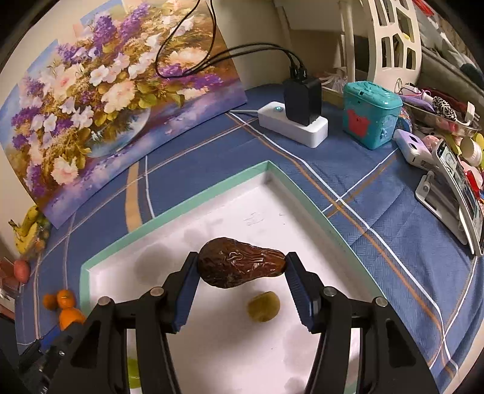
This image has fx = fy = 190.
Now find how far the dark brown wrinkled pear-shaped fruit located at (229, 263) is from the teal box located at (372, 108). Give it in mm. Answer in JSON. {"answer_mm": 248}
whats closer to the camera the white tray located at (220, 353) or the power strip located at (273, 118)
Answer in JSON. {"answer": "white tray"}
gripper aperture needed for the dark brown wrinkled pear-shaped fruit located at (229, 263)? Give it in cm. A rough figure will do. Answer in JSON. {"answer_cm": 3}
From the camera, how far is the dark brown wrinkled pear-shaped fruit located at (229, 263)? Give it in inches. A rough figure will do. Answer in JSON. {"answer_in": 4}
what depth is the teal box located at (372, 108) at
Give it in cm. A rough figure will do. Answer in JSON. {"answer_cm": 17}
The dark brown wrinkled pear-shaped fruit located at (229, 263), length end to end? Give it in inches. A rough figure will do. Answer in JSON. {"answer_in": 2}
